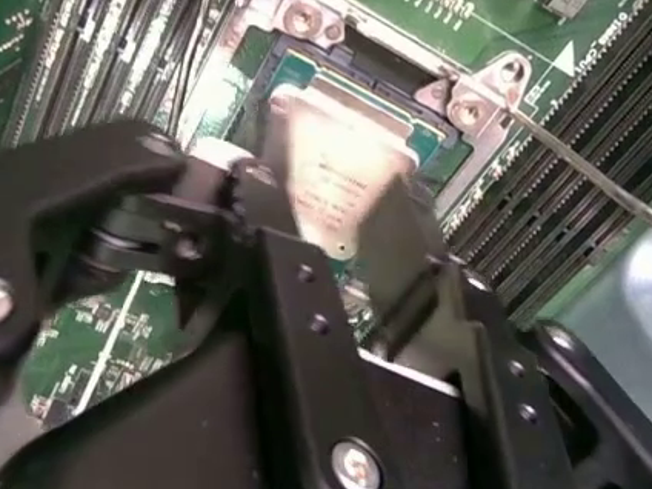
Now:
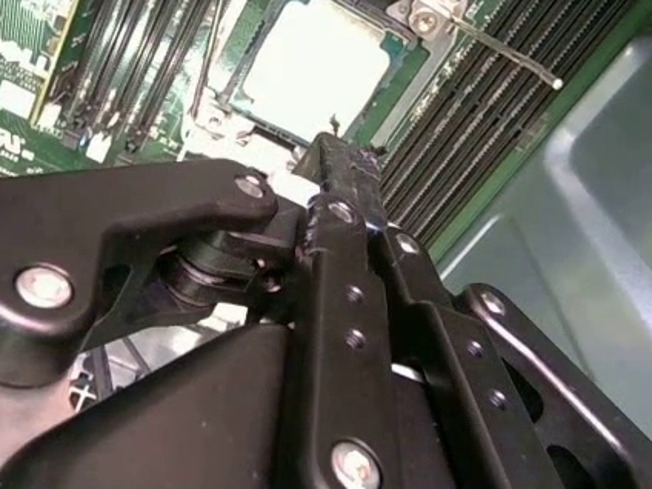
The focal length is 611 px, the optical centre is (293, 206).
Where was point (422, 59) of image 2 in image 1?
[462, 155]
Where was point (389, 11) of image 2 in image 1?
[419, 96]
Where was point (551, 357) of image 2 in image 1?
on the gripper
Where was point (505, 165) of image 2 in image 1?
[567, 285]
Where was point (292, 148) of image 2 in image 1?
hidden
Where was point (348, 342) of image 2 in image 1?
on the gripper
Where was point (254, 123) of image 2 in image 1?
hidden
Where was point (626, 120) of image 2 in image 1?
out of view
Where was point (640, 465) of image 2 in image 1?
on the gripper
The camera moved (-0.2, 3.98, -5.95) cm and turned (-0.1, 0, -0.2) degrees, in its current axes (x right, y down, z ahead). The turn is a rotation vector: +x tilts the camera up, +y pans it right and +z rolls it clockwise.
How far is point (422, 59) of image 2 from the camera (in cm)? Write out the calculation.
In image 1: (462, 155)
Lens distortion: small
Corrected for the turn = (462, 155) rotated by (0.1, 0, 0.2) degrees = (462, 155)
Parallax in y = 155 - 59 = 96 px
Pixels from centre = 155 - 206 = -51 px
Depth = (focal length × move down - pixels from centre × move ahead) / parallax = (611 × 3.98 - (-51) × (-5.95)) / 96 = (2431.78 - 303.45) / 96 = 2128.33 / 96 = 22.2 cm
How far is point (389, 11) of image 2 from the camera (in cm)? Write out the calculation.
In image 1: (419, 96)
Lens distortion: small
Corrected for the turn = (419, 96) rotated by (0.1, 0, 0.2) degrees = (419, 95)
Parallax in y = 95 - 11 = 84 px
Pixels from centre = 95 - 206 = -111 px
Depth = (focal length × move down - pixels from centre × move ahead) / parallax = (611 × 3.98 - (-111) × (-5.95)) / 84 = (2431.78 - 660.45) / 84 = 1771.33 / 84 = 21.1 cm
